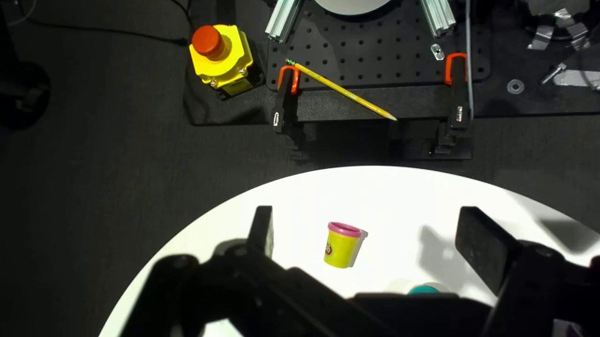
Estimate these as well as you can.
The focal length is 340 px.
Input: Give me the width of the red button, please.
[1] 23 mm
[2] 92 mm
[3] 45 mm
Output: [3]
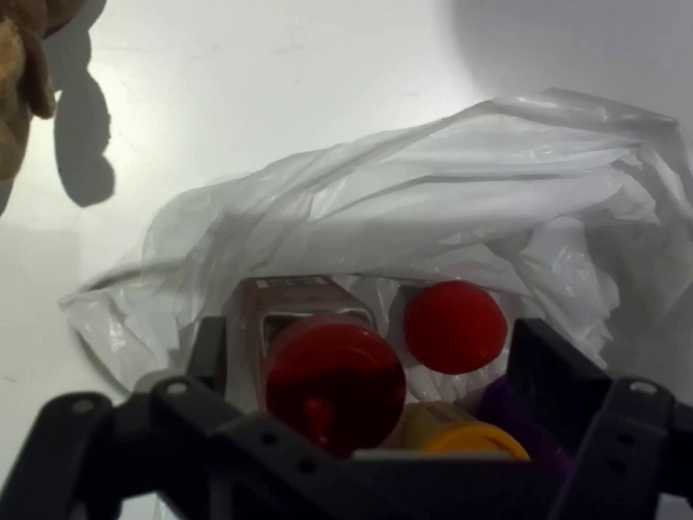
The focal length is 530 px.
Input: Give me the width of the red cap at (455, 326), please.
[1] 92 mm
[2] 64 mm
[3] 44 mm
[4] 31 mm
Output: [3]
